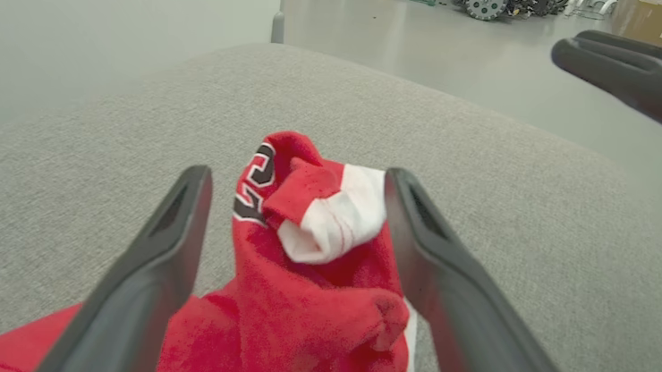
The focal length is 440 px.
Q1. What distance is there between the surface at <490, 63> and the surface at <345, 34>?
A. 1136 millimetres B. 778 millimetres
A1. B. 778 millimetres

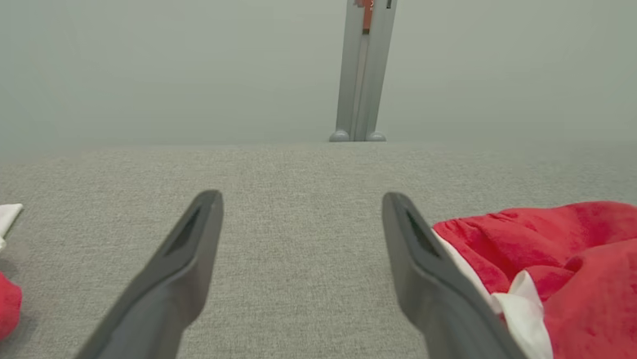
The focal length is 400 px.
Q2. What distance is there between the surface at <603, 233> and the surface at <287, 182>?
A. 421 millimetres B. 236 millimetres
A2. B. 236 millimetres

